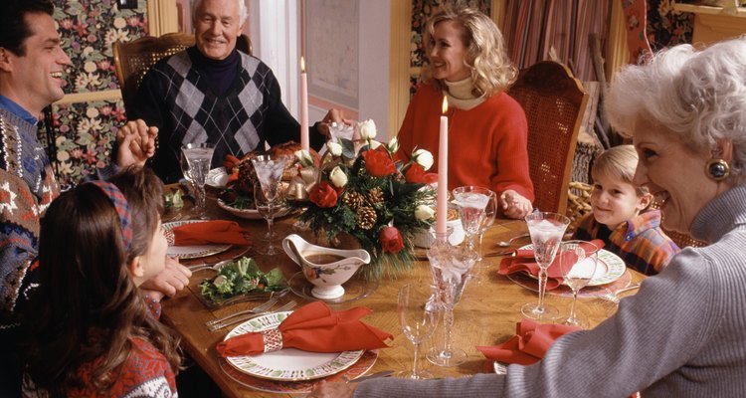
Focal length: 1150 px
real distance the decorated dinner plate located at (287, 356) to the red cloth napkin located at (312, 333): 0.07 m
real distance the fork located at (250, 316) to the stemmed glass located at (449, 293): 0.42 m
real distance the pink taper candle located at (443, 172) to the white gravy boat located at (326, 270): 0.32 m
the pink taper candle located at (443, 172) measured length: 0.28 m
greater longest dimension the decorated dinner plate located at (287, 356) vs the red cloth napkin located at (312, 333): the red cloth napkin
the stemmed glass located at (449, 293) tip-to-tip length: 0.25 m
the fork located at (250, 316) size along longest axis: 0.19 m
true width of the white gravy boat located at (326, 270): 0.10 m
